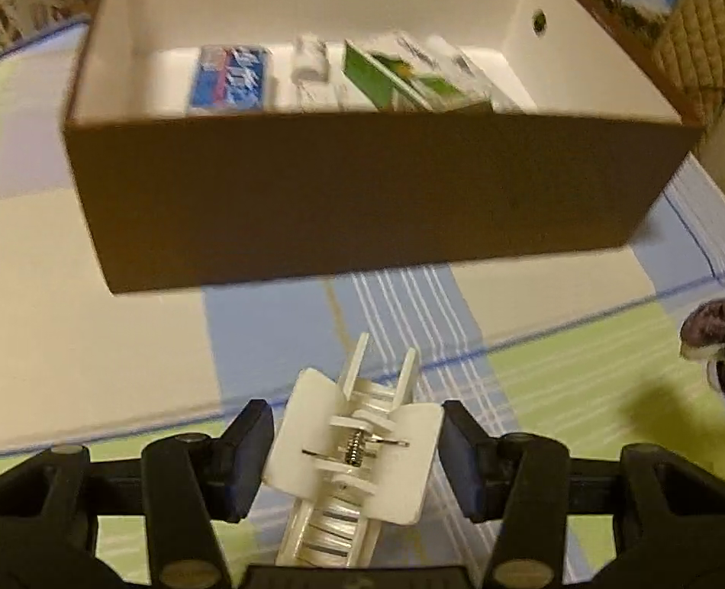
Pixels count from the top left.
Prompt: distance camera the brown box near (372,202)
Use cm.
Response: 27.9

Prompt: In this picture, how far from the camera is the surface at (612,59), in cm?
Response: 35.6

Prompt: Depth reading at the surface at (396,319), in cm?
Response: 31.7

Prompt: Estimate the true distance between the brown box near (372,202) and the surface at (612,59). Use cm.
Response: 22.7

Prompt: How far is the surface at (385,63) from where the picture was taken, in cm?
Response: 39.8

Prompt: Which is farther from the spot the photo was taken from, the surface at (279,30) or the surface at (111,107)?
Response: surface at (279,30)

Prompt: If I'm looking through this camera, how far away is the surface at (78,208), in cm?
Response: 32.2

